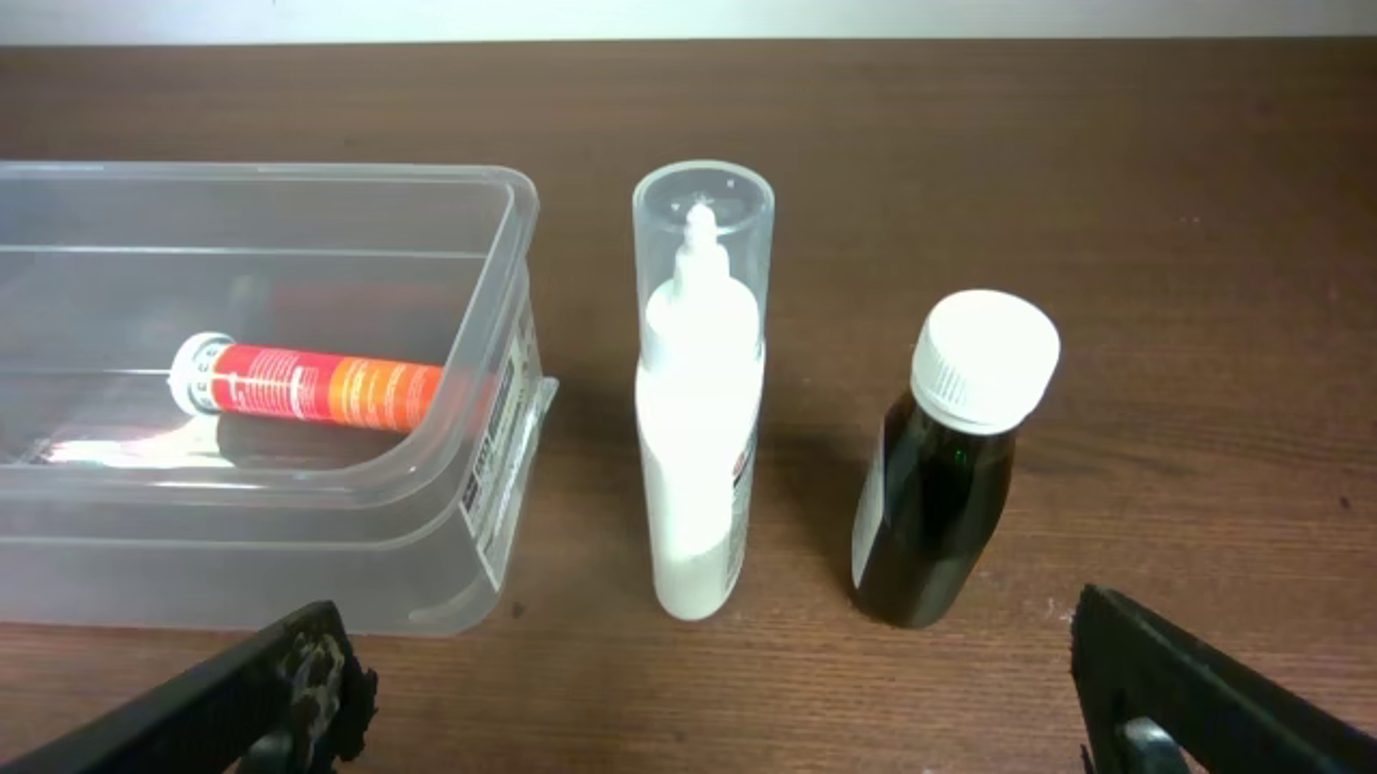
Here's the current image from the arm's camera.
1. Would a ruler show the dark green bottle seen at (986, 351) as wider than 1.5 cm? Write 1 for yes and 0 for no.
1
2. Any idea how wide the white spray bottle seen at (704, 201) is?
2.9 cm
3. Give me the range from the camera to the white spray bottle seen at (704, 201).
14.9 cm
